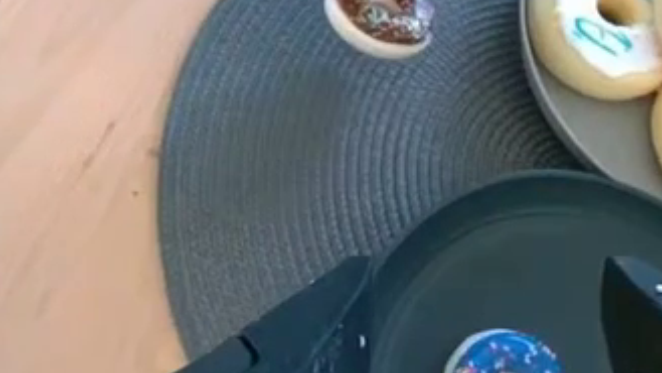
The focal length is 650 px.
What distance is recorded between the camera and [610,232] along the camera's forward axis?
0.927 ft

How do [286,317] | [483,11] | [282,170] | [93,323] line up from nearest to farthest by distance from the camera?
1. [286,317]
2. [93,323]
3. [282,170]
4. [483,11]

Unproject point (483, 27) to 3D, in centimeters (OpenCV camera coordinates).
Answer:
(7.8, -8.1, 32.5)

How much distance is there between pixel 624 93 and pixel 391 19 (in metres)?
0.119

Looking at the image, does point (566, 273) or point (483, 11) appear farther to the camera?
point (483, 11)

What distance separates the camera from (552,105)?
0.953 ft

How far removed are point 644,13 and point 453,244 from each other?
148 mm

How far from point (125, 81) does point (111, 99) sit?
10 mm

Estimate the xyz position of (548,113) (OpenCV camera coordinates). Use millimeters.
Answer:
(102, -34, 294)

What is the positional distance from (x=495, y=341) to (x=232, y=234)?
0.116 meters

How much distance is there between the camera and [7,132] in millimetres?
284

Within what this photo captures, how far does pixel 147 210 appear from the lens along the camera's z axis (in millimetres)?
279

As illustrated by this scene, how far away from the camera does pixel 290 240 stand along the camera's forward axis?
280 mm

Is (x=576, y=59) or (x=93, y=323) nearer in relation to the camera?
(x=93, y=323)

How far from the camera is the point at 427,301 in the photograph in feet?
0.882

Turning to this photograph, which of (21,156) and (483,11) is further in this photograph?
(483,11)

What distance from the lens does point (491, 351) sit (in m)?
0.249

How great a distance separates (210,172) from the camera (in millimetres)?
286

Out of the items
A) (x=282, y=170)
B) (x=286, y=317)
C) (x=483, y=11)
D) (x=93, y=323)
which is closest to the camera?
(x=286, y=317)

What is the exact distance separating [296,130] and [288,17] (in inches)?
2.30

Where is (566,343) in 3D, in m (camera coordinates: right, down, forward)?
(0.102, 0.068, 0.271)

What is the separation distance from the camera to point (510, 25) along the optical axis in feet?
1.072

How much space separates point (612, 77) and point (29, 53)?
260 millimetres
